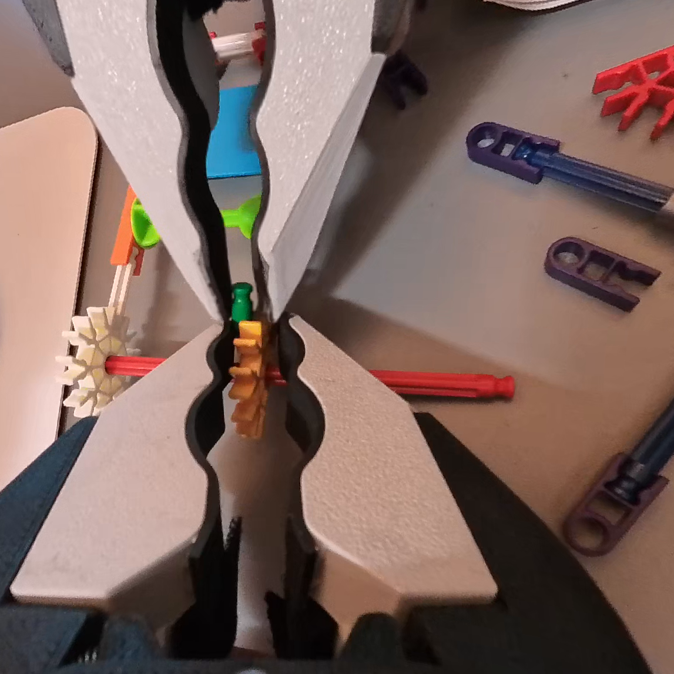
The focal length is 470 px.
So is the spot at (656,361) further from the camera than 27 cm, would you say? Answer yes or no.
=> No
Work out how far the spot at (191,294) is from the spot at (122,63).
=> 8.4 cm
If I'm looking through this camera, how far away is the spot at (191,294)?
=> 16.7 cm
The spot at (10,146) further away than the spot at (164,29)? Answer yes or no.
=> Yes
Find the distance between the spot at (122,63) and the camera.
=> 9.4 cm
